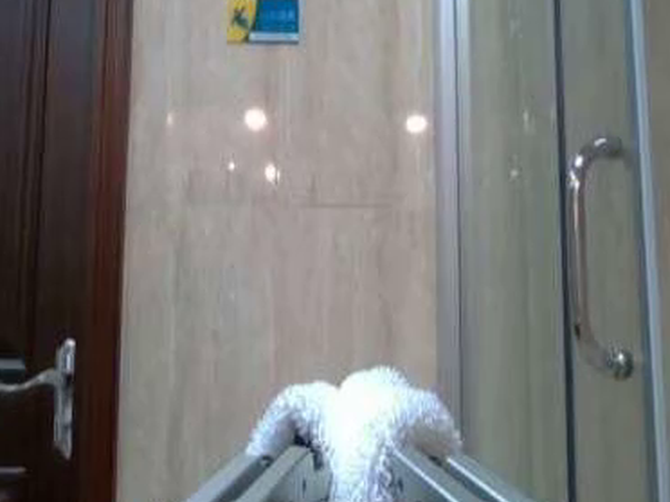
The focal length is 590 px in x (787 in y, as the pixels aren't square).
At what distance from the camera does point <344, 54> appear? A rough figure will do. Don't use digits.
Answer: forty inches
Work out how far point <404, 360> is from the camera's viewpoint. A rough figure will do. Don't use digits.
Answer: thirty-eight inches
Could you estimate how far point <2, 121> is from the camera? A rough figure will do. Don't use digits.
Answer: forty-two inches
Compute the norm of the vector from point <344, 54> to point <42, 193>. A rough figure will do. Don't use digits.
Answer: twenty-three inches
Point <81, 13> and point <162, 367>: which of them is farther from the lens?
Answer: point <81, 13>
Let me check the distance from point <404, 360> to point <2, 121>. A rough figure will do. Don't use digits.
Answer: thirty-two inches
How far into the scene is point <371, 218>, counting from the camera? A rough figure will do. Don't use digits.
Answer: thirty-nine inches
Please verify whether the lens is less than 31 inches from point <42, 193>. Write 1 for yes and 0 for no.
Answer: 0
